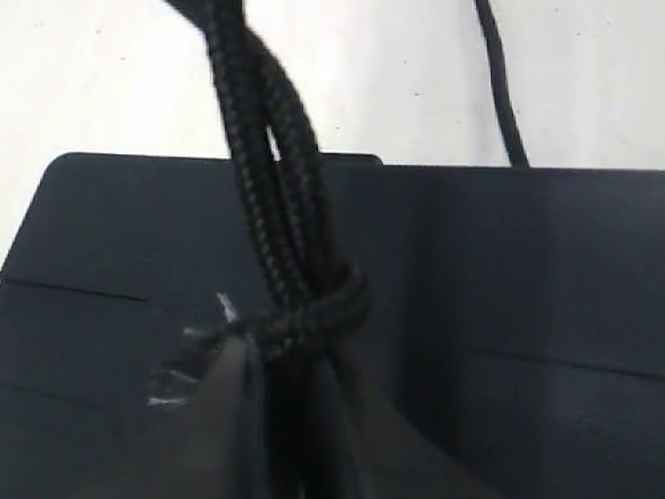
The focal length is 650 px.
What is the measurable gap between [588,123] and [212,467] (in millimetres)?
245

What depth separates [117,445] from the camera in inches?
7.53

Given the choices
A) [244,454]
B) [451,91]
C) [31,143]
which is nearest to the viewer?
[244,454]

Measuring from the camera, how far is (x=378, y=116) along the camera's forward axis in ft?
1.021

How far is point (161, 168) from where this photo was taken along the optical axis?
23.4 centimetres

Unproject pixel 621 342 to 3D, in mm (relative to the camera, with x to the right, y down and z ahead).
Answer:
(69, 22, 163)

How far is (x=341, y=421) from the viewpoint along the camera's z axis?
8.6 centimetres

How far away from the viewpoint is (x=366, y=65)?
327 millimetres

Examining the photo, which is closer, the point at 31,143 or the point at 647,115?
the point at 647,115

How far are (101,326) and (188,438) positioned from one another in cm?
14.5

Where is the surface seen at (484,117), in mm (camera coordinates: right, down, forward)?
(67, -58, 292)

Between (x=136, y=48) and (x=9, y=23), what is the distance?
0.126 metres

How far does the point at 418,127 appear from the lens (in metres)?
0.301

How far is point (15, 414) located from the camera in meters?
0.207

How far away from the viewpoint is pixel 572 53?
0.955 ft

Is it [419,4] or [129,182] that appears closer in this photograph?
[129,182]

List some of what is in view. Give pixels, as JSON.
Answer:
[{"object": "knot", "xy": [317, 316]}, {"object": "cord", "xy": [260, 152]}, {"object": "frayed tuft", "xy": [188, 363]}]

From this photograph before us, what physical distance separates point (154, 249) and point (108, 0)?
0.894 feet
